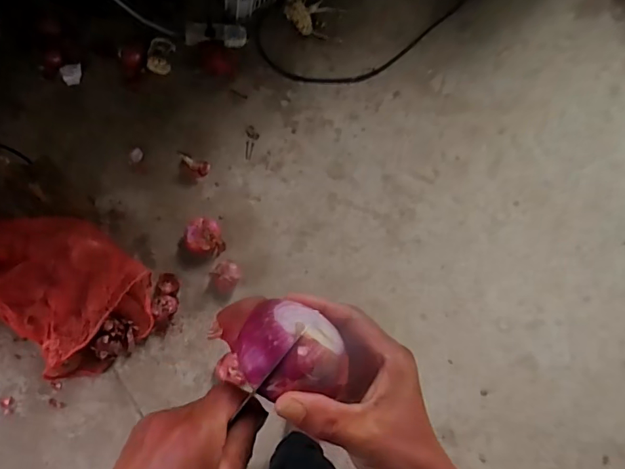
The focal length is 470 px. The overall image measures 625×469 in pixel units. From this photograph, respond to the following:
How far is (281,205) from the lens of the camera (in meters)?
1.35

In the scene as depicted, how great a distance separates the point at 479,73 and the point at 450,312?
70.8cm

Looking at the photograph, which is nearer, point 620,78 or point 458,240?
point 458,240

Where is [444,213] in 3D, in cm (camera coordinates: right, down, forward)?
(36.1, -5.2, 145.8)

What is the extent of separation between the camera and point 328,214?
136.6cm

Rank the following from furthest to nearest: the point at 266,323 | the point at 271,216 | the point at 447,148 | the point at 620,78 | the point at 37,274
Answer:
the point at 620,78 → the point at 447,148 → the point at 271,216 → the point at 37,274 → the point at 266,323

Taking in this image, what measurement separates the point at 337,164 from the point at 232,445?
117.9 cm

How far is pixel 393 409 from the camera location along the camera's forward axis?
29.8cm

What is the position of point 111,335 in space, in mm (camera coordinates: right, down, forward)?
(-517, 259, 1121)

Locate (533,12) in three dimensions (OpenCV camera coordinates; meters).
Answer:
(0.638, -0.656, 1.645)

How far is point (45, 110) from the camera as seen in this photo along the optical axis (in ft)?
4.11

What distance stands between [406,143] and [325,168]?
248 millimetres

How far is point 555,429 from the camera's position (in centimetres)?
147.0

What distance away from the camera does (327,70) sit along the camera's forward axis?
4.774 feet

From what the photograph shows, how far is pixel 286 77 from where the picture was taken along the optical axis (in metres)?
1.41

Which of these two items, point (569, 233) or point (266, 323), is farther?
point (569, 233)

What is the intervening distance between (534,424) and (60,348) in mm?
1346

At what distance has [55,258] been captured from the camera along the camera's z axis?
1.11 metres

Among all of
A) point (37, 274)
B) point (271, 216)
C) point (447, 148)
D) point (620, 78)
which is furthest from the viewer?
point (620, 78)

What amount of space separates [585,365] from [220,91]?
1.32 meters

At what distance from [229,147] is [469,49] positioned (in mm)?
777

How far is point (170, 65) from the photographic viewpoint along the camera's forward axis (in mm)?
1328

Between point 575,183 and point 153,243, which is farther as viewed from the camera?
point 575,183
